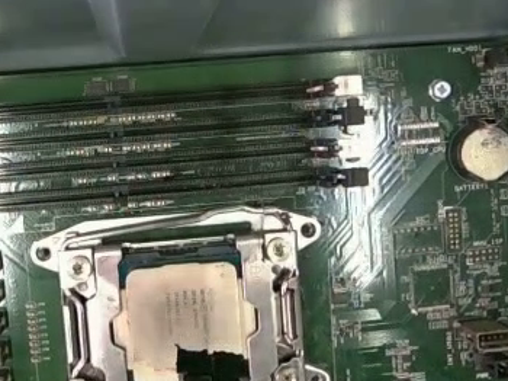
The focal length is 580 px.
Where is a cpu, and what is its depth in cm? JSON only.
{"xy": [185, 311], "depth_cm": 20.0}
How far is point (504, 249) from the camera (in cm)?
21.5
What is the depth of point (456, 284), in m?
0.214
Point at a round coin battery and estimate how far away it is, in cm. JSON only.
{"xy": [482, 150], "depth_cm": 20.6}
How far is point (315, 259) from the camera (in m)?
0.210
